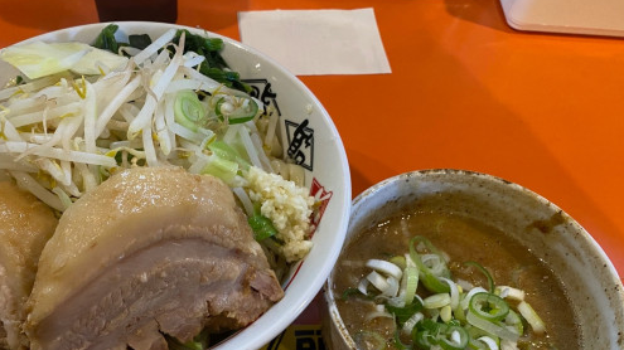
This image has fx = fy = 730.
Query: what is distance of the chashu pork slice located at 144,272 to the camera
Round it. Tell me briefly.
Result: 27 centimetres.
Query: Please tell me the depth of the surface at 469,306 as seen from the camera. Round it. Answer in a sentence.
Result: That's 32 centimetres.
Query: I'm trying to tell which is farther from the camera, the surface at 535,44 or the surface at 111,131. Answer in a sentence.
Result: The more distant is the surface at 535,44.
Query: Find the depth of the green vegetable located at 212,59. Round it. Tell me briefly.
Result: Somewhere near 36 centimetres.
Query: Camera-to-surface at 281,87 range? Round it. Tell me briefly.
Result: 34 centimetres from the camera.
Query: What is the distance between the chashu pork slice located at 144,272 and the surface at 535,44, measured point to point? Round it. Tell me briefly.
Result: Around 38 centimetres.
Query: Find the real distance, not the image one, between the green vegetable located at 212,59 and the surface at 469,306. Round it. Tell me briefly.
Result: Straight line: 17 centimetres.
